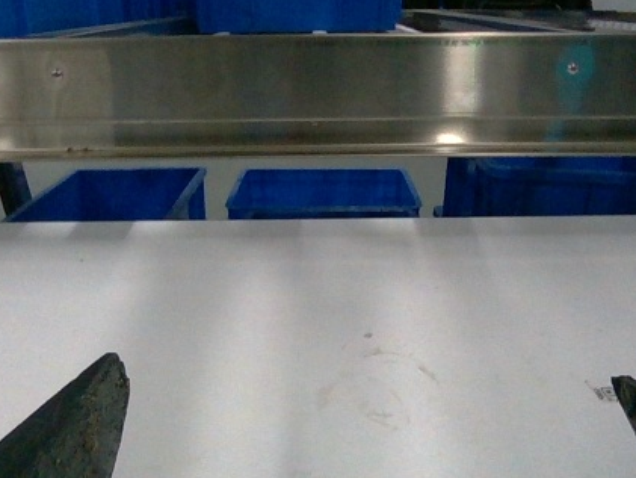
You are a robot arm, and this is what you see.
**Question:** Of the surface at (234, 412) and the surface at (558, 176), which one is farther from the camera?
Options: the surface at (234, 412) | the surface at (558, 176)
**Answer:** the surface at (558, 176)

**Question:** I'd like the distance from the camera to the surface at (328, 180).
Options: 60.3 inches | 31.2 inches
**Answer:** 60.3 inches

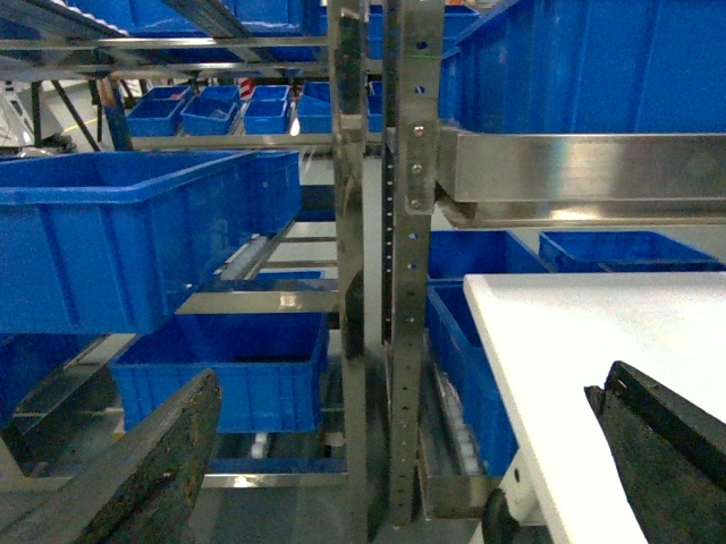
**Question:** Of the surface at (110, 283) and the surface at (255, 415), which one is farther from the camera?
Options: the surface at (110, 283) | the surface at (255, 415)
**Answer:** the surface at (255, 415)

**Question:** I'd like the distance from the camera to the surface at (116, 178).
Options: 17.3 inches | 35.3 inches
**Answer:** 35.3 inches

